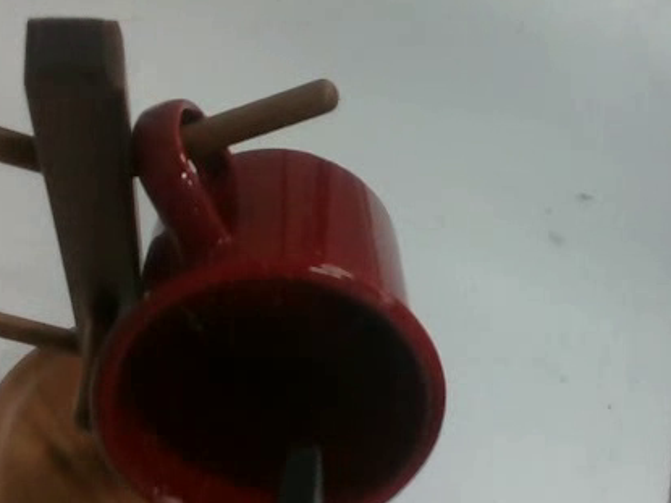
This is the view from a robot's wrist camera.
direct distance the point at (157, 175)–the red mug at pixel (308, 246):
44 millimetres
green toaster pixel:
no green toaster in view
